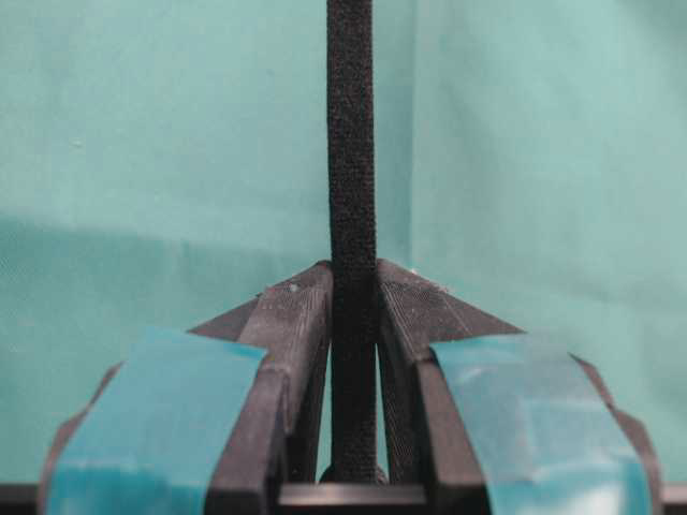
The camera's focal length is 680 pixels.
### Tell me how far into the scene the surface at column 448, row 53 sits, measured from the camera. Answer in a sentence.
The surface at column 448, row 53 sits about 38.6 cm away.

### Would you say the surface at column 225, row 175 sits under 20 cm away from the camera?
No

### Depth-wise, the surface at column 113, row 334 or the surface at column 78, row 82: which comes first? Answer in a sentence.
The surface at column 113, row 334 is in front.

### What is the distance between the camera and the surface at column 67, row 167? Answer in a sentence.
The surface at column 67, row 167 sits about 30.6 cm away.

